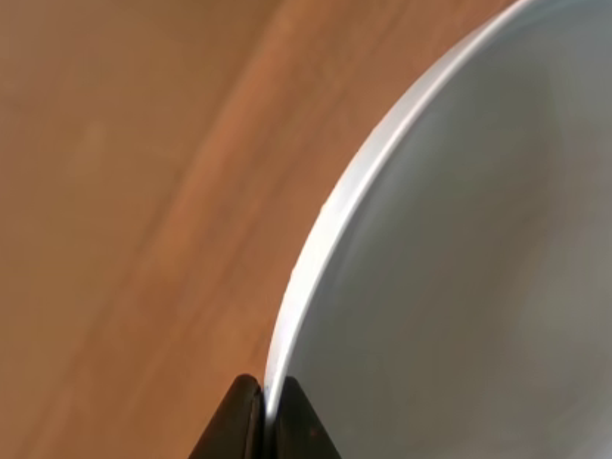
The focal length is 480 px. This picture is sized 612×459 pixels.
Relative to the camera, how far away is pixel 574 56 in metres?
0.10

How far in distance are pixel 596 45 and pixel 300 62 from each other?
409 millimetres

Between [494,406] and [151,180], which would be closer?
[494,406]

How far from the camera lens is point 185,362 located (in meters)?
0.50

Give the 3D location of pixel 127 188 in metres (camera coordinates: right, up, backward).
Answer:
(-0.218, 0.050, -0.568)

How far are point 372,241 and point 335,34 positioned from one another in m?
0.41

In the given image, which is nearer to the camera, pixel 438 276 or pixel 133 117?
pixel 438 276

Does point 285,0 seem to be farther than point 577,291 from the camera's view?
Yes

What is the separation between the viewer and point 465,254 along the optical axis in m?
0.10

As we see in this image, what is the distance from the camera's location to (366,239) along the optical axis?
0.305 ft

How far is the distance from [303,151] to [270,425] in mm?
384

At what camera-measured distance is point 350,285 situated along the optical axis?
0.313 feet

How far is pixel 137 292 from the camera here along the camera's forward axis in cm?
60.3

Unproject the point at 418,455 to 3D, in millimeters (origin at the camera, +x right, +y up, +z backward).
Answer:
(28, -58, -124)

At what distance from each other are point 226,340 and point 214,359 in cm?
2.5

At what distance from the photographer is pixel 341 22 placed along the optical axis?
0.45 metres

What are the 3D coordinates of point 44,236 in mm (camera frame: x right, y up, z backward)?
(-314, -9, -550)

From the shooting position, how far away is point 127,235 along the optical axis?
1.991ft

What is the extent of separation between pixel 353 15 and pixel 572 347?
0.39 m

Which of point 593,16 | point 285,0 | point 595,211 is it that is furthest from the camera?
point 285,0

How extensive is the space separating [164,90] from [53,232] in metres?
0.22

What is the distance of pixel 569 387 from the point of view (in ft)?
0.43

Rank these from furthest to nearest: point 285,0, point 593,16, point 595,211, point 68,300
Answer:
point 68,300 → point 285,0 → point 595,211 → point 593,16
